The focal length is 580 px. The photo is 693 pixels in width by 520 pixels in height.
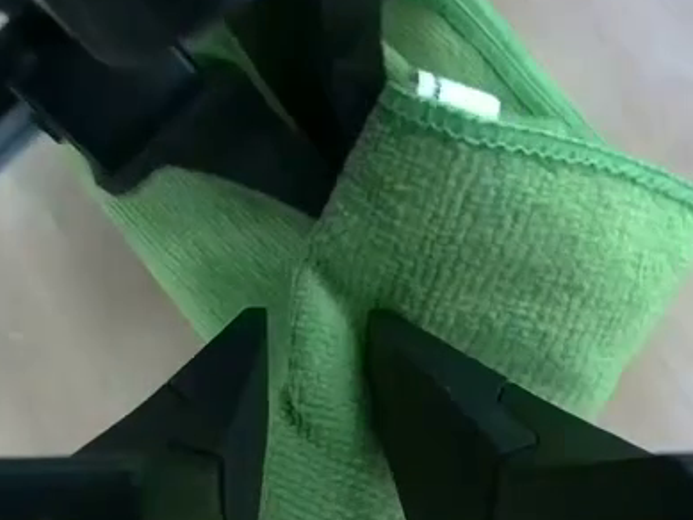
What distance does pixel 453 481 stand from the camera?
0.235 feet

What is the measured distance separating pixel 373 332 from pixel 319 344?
0.011 meters

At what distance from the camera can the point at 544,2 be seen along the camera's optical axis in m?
0.157

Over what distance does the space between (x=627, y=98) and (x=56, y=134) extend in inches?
5.33

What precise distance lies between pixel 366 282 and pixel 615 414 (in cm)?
8.0

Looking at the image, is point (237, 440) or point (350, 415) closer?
point (237, 440)

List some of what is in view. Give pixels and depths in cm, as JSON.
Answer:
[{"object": "green towel", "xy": [512, 255], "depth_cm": 10.5}]

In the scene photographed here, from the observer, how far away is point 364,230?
0.107 metres

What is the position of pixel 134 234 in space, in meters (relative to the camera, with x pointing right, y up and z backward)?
(-0.054, 0.007, -0.143)

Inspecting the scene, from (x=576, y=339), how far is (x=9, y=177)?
0.529ft

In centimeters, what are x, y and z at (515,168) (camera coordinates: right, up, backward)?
(2.9, 1.6, -10.3)

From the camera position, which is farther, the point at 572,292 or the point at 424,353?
the point at 572,292

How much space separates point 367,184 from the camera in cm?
10.6

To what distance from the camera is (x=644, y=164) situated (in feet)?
0.359

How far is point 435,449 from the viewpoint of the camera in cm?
7.6

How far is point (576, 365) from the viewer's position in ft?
0.358

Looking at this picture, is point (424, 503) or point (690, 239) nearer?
point (424, 503)

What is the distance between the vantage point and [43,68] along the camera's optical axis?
0.269ft
